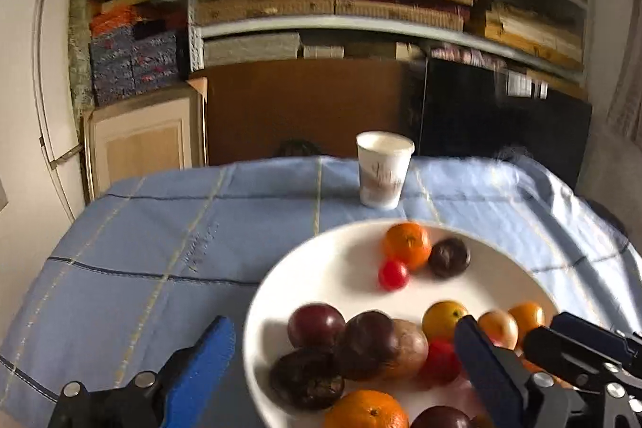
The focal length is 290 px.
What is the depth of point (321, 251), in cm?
26.2
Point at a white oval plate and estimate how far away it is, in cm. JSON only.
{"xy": [336, 265], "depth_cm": 26.7}
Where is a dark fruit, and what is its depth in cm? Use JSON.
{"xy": [306, 381], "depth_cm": 15.5}
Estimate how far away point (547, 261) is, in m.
0.308
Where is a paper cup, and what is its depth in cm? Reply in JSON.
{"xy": [383, 154], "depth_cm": 33.0}
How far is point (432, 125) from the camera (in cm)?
106.5
